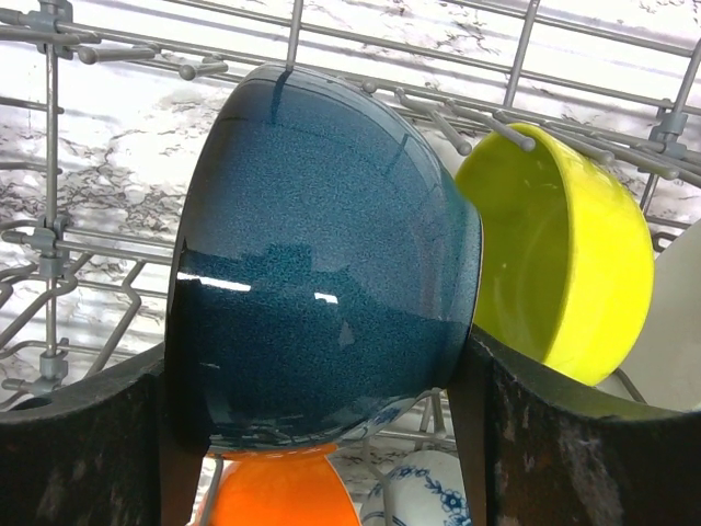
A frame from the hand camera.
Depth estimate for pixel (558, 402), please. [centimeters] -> Estimated at 7.1 cm.
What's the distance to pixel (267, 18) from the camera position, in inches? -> Estimated at 9.2 in.
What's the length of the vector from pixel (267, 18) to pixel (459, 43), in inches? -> They're about 4.3 in apart.
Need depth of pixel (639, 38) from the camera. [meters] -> Depth: 0.246 m.
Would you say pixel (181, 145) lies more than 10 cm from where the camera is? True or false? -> true
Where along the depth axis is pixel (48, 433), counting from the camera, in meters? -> I'd say 0.059 m.
